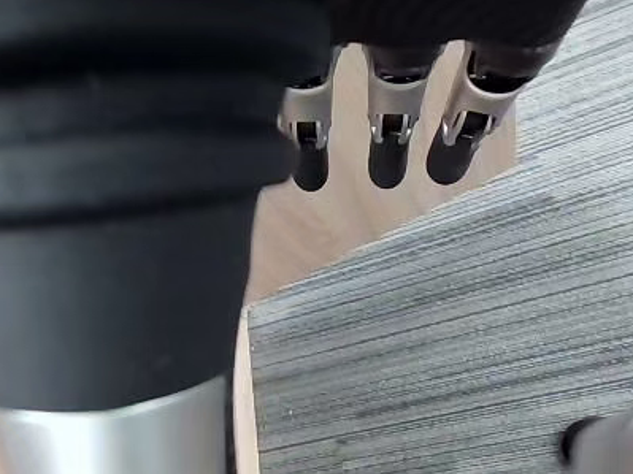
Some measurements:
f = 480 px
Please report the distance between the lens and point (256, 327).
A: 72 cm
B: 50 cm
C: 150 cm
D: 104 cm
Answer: A: 72 cm
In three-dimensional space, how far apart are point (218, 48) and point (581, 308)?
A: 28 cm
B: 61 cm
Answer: B: 61 cm
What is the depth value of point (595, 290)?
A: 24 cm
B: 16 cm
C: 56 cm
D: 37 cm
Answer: C: 56 cm
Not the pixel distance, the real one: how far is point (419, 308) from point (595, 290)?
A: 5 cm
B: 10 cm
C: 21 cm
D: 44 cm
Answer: C: 21 cm
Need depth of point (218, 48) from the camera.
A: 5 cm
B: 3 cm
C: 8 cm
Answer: A: 5 cm
